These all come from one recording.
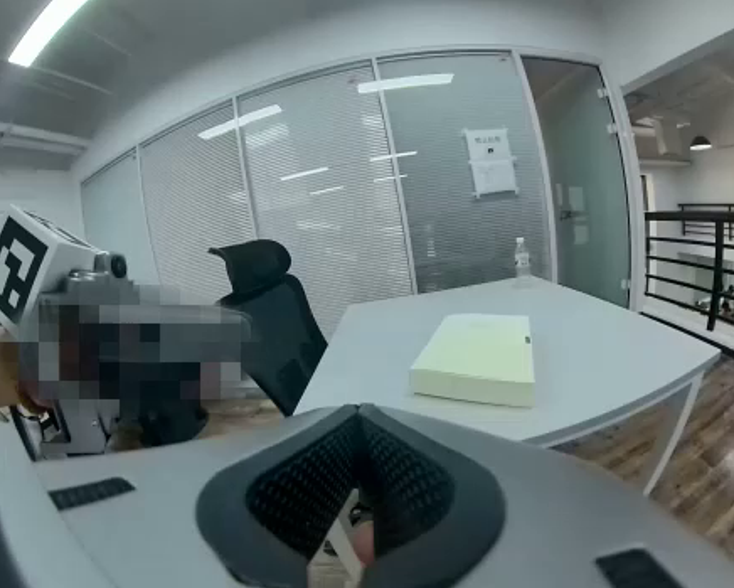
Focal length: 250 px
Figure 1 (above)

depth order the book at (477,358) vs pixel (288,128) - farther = Pixel (288,128)
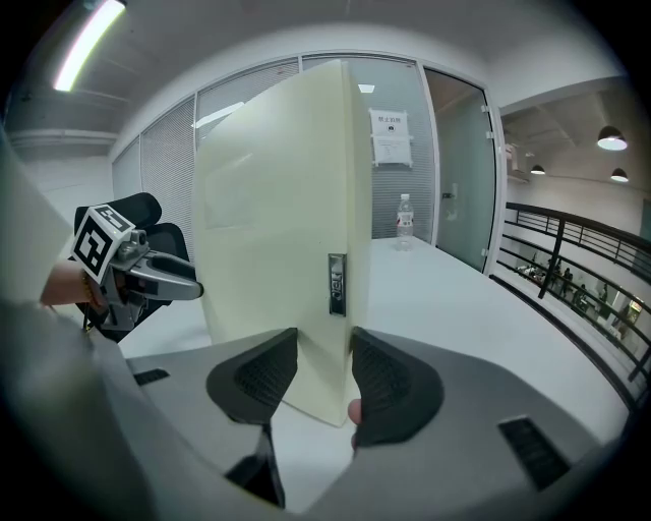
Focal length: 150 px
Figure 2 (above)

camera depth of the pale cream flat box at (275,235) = 0.1 metres
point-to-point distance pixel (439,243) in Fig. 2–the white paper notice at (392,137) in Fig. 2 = 1.5 metres
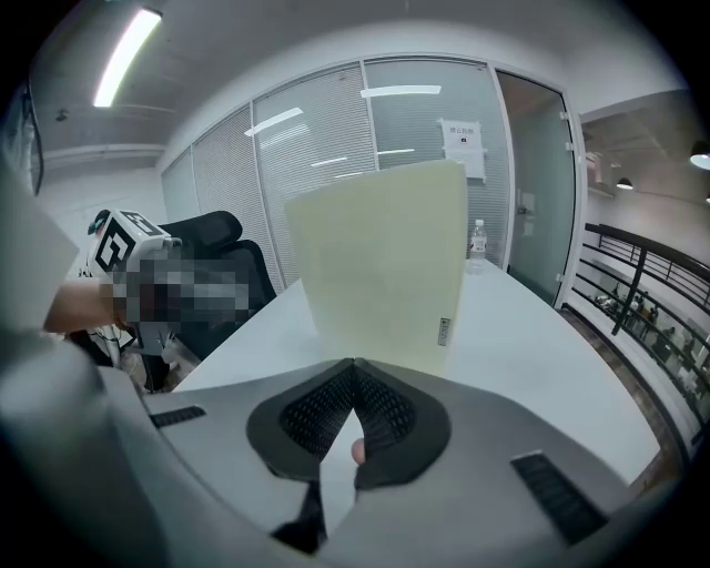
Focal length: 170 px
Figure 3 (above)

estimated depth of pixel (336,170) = 1.2 metres
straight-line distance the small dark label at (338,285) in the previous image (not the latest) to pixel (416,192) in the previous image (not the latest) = 1.4 metres
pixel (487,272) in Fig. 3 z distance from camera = 0.6 metres
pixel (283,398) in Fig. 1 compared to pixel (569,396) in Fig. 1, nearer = Pixel (569,396) in Fig. 1
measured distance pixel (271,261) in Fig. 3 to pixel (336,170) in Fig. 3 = 1.1 metres
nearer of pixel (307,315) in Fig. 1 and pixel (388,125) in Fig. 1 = Pixel (307,315) in Fig. 1
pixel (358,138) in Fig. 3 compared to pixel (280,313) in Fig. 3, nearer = Pixel (280,313) in Fig. 3
